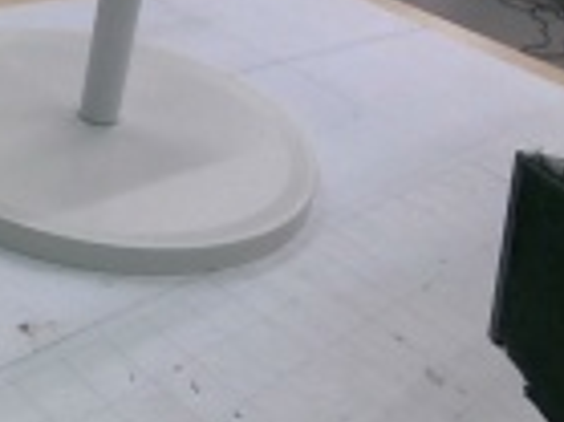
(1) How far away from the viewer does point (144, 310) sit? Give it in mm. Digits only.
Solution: 315
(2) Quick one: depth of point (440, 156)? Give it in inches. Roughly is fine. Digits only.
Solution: 20
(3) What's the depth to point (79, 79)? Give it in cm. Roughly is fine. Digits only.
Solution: 43
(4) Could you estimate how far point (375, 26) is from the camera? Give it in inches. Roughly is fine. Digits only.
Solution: 27
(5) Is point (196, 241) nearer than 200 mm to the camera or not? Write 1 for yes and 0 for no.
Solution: 0
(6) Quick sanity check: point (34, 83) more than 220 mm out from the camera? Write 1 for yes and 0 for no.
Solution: 1
